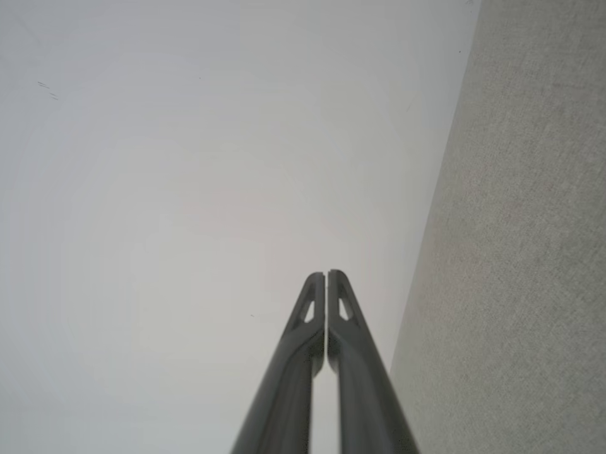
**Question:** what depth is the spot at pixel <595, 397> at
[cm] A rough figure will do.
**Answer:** The spot at pixel <595, 397> sits about 15 centimeters away.

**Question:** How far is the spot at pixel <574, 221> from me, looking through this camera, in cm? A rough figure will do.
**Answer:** Estimated at 16 centimeters.

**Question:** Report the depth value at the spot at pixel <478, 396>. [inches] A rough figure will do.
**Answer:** Somewhere near 10 inches.

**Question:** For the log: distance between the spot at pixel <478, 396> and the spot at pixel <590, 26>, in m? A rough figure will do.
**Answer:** 0.28 meters

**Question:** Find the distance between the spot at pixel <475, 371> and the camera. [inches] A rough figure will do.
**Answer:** The depth is 10 inches.

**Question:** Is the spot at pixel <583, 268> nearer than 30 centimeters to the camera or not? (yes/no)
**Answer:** yes

